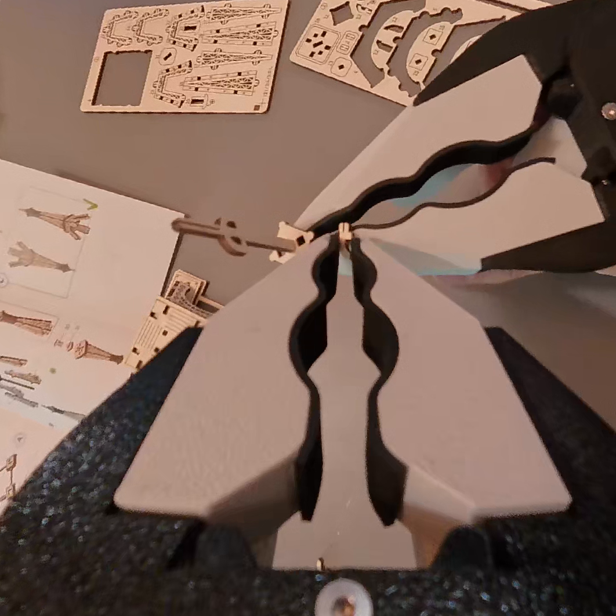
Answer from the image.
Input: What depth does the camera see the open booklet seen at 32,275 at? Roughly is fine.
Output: It's roughly 33 cm from the lens.
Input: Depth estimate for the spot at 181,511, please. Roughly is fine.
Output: The spot at 181,511 sits about 7 cm away.
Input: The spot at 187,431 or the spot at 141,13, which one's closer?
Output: The spot at 187,431 is closest.
